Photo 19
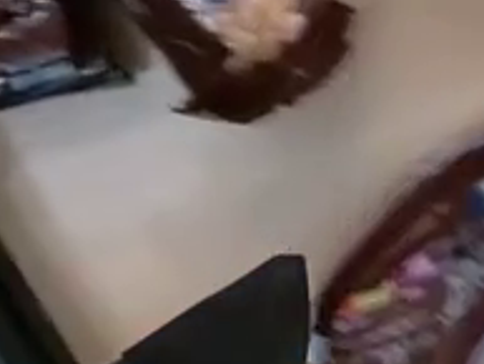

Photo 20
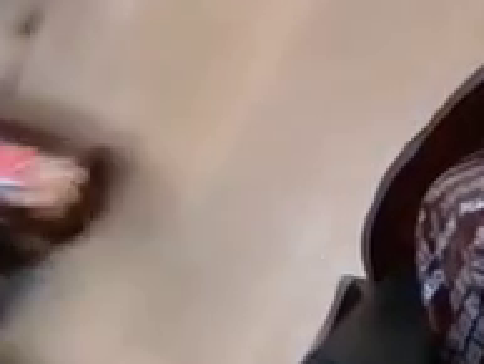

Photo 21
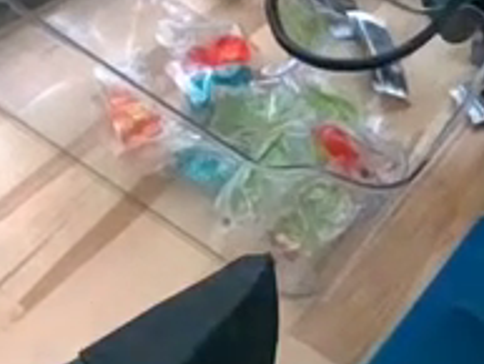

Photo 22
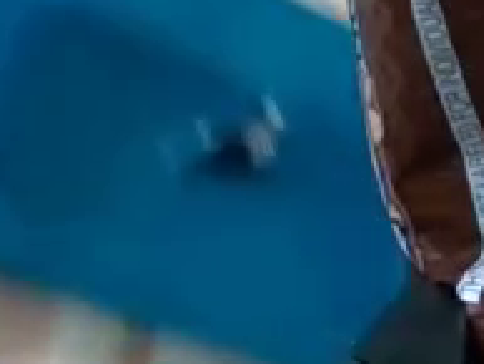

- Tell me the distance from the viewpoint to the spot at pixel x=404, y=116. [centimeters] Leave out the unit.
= 8
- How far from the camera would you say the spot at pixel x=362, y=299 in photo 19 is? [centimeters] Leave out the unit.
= 17
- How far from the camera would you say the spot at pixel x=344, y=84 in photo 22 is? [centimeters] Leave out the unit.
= 49
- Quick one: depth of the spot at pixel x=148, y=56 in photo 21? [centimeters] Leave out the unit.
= 51
